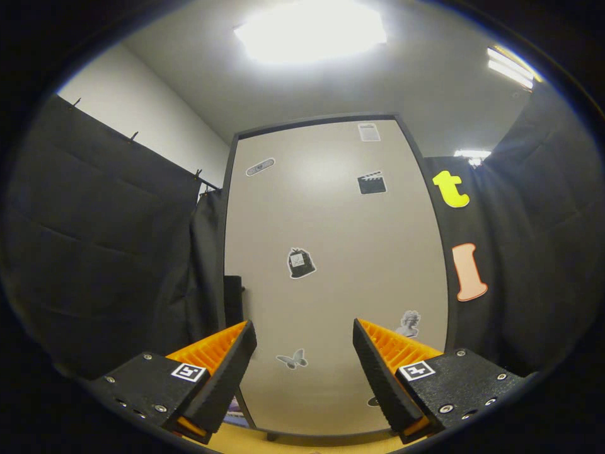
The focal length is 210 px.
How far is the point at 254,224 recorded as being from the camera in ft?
1.09

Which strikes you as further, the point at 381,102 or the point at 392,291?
the point at 381,102

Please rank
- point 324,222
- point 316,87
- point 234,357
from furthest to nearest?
1. point 316,87
2. point 324,222
3. point 234,357

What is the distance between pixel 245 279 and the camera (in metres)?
0.30

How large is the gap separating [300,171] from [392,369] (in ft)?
1.13

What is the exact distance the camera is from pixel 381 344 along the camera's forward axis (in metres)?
0.10

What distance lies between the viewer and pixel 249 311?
28.5cm

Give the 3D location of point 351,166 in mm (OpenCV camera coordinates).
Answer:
(86, -119, 330)

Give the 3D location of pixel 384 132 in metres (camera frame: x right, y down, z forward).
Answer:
(0.164, -0.218, 0.340)

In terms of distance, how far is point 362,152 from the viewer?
0.34 metres

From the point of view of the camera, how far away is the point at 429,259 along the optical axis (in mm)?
253

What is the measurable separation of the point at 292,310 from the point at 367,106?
7.517ft

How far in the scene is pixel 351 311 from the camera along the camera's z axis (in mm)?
257

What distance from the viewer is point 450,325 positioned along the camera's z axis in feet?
0.69

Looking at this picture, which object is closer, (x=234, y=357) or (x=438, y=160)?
(x=234, y=357)

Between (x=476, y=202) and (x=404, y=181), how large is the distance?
32.69 inches

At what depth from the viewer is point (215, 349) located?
0.317 feet

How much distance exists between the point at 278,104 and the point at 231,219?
6.612 feet

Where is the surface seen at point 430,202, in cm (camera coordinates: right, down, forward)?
(20.8, -4.7, 27.8)

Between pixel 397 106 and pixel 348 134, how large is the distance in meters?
2.05

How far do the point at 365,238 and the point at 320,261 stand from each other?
0.08 meters

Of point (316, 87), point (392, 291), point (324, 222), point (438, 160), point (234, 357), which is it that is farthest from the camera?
point (316, 87)

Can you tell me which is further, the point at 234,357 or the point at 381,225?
the point at 381,225
